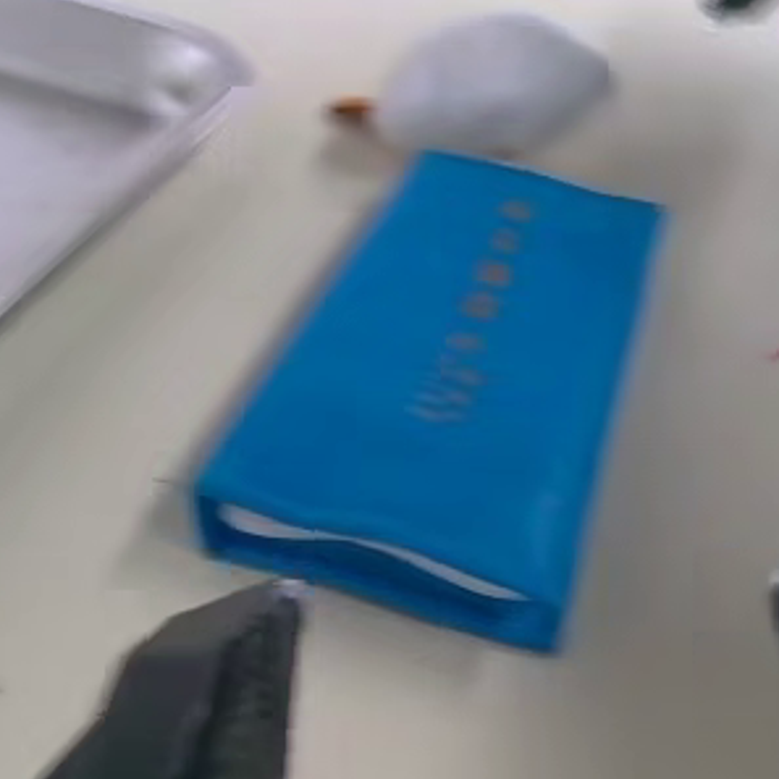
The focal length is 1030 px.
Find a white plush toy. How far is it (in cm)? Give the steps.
Location: (497, 85)
Endpoints: (384, 85), (609, 85)
Span in pixels = 609 − 384 = 225 px
Actual span ≈ 8.2 cm
Distance from the camera = focal length × actual span / span in pixels = 1030 × 8.2 / 225 = 37.5 cm
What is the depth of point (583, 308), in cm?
28.4
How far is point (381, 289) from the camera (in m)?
0.28
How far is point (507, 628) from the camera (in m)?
0.23
